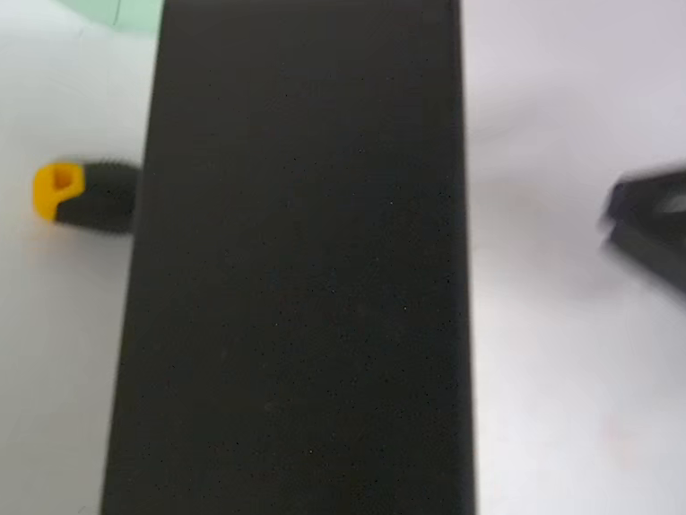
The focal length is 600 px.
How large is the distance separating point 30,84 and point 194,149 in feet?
0.71

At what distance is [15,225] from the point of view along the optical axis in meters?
0.23

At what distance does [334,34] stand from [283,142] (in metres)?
0.02

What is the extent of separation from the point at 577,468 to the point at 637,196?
0.521 feet

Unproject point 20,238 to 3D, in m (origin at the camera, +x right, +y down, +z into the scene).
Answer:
(-0.127, -0.007, 0.224)

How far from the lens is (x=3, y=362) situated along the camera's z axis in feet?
0.67

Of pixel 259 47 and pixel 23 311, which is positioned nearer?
pixel 259 47

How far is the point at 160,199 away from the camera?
7.8cm

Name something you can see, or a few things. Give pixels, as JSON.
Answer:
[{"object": "alarm", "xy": [296, 387]}]

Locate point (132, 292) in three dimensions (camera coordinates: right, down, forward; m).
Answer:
(-0.027, 0.004, 0.073)

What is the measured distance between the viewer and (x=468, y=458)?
0.07 meters

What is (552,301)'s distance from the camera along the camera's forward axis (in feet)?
1.14

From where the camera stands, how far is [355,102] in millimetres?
83

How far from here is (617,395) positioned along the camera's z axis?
34.1 cm

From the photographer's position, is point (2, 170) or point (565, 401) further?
point (565, 401)

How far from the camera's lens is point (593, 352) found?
0.35 metres

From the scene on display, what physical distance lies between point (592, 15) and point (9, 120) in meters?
0.42
